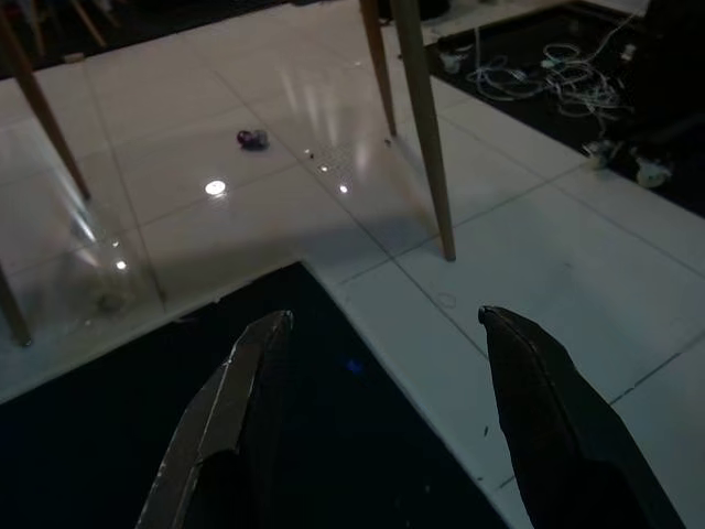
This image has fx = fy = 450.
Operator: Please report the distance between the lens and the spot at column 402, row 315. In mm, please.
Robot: 994 millimeters.
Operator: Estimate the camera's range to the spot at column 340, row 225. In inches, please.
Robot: 47.8 inches.
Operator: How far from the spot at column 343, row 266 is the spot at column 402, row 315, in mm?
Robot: 207 millimeters.
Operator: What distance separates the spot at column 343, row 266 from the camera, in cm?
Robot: 110.9 centimeters.
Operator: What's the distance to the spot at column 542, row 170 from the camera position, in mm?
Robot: 1319 millimeters.
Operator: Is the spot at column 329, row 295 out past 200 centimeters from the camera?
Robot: Nope.
